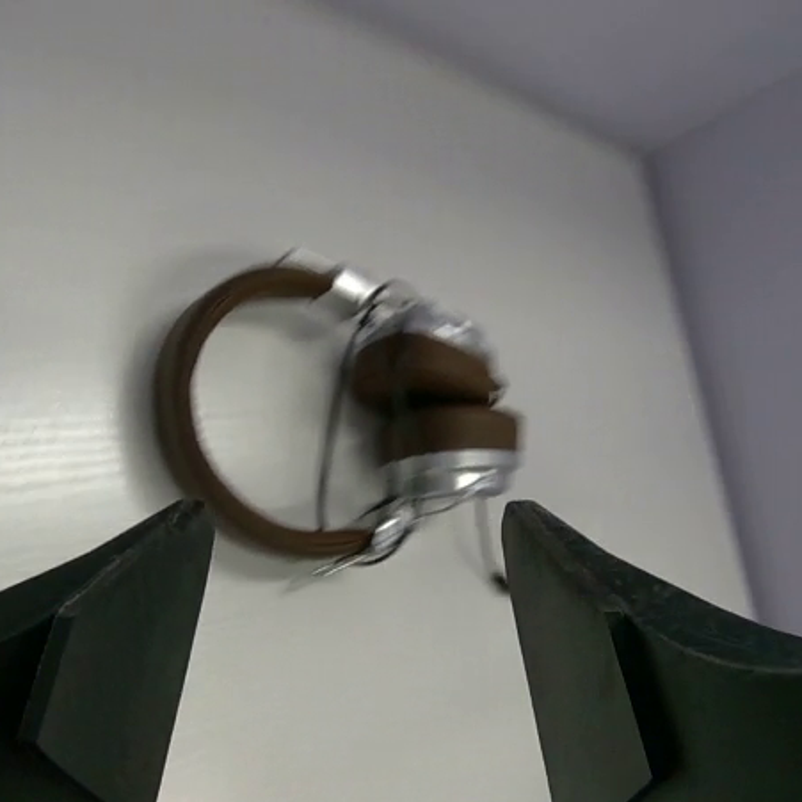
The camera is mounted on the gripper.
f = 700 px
By how much should the gripper move forward to bring its tips level with the headphones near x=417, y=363?
a. 25.3 centimetres b. 38.2 centimetres c. 57.5 centimetres d. 16.8 centimetres
d. 16.8 centimetres
Is the headphones left or right of the gripper, and by how much?
a. 2.5 centimetres to the left b. 2.5 centimetres to the right
b. 2.5 centimetres to the right
What's the left-right separation from the fingertips to the brown headband?
a. 4.6 centimetres to the left b. 4.6 centimetres to the right
a. 4.6 centimetres to the left
